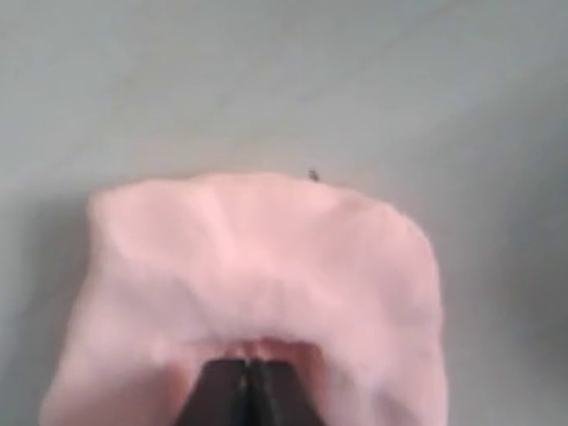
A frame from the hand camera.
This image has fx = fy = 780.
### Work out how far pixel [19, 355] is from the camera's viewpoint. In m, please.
Roughly 0.140 m.

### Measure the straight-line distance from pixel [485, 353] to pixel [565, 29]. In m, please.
Approximately 0.054 m.

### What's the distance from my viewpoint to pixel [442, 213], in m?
The depth is 0.125 m.

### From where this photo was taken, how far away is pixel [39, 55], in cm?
About 11.9 cm from the camera.

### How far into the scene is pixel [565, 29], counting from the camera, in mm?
Roughly 114 mm.

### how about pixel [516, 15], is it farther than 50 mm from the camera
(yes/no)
yes

